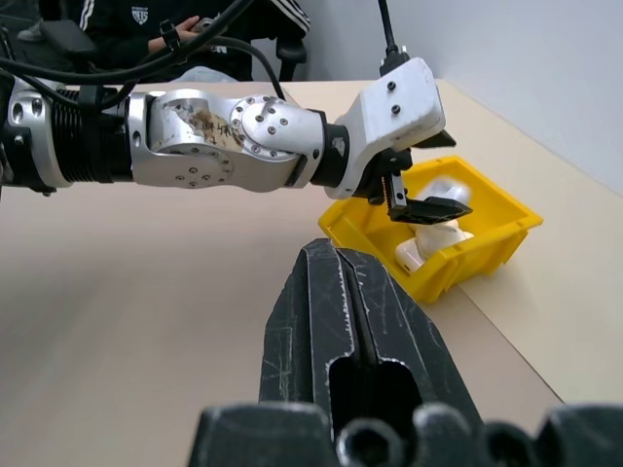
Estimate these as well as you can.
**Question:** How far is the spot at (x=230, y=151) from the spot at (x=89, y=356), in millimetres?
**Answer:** 177

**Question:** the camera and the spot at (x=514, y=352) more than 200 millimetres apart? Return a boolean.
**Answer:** true

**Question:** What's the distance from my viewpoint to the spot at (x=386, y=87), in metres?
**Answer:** 0.248

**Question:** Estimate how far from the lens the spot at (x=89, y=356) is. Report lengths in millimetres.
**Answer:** 270

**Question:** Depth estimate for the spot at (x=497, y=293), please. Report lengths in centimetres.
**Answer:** 36.8

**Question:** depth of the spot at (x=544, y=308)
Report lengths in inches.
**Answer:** 14.3

